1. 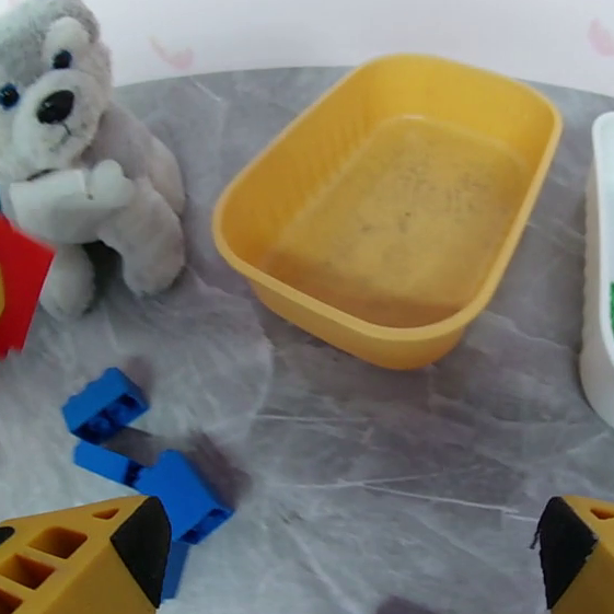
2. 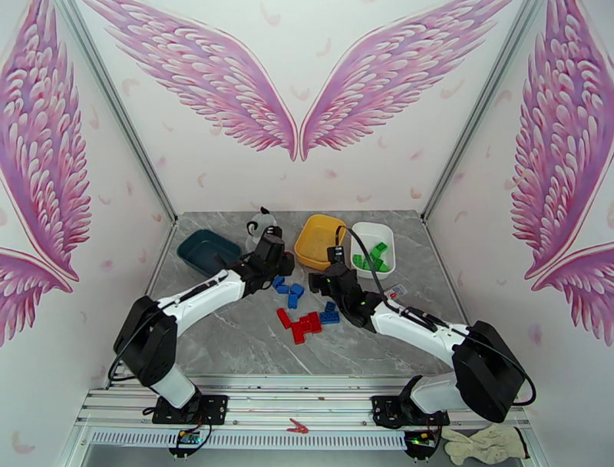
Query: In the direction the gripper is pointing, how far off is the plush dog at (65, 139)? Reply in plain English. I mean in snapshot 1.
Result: The approach depth from the fingertips to the plush dog at (65, 139) is about 0.148 m.
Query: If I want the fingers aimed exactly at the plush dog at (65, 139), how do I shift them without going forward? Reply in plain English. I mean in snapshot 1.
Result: Pointing the fingers straight at the plush dog at (65, 139) calls for a shift of 0.147 m to the left and 0.070 m up.
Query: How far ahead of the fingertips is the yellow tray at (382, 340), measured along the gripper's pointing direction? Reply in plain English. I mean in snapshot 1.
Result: Only counting the approach direction, the yellow tray at (382, 340) is forward of the fingertip plane by 0.117 m.
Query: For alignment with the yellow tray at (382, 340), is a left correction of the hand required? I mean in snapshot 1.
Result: no
